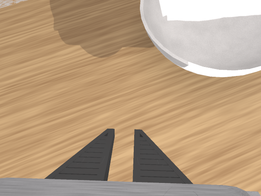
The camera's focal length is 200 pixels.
the bowl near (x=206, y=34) vert. offset from the gripper's centerline, wrist cam:
Up 43 millimetres.
fingertip plane to the bowl:
130 millimetres.
hand lateral shift for the bowl:
Right 85 millimetres.
